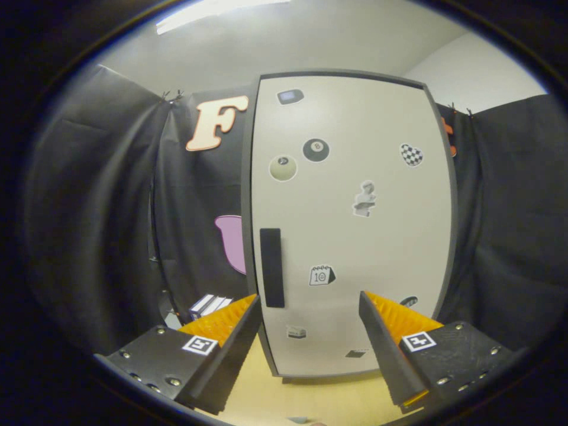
Q: Depth comparison between point [211, 151] and the cabinet at [352, 225]: which is farther?
A: point [211, 151]
Q: What depth would a depth sensor at the camera report for the calendar at [321, 275]?
A: 11.1 inches
Q: Quick one: depth of the handle at [271, 267]?
A: 10.4 inches
Q: What's the camera depth reading for the small striped box at [210, 304]?
A: 22.3 inches
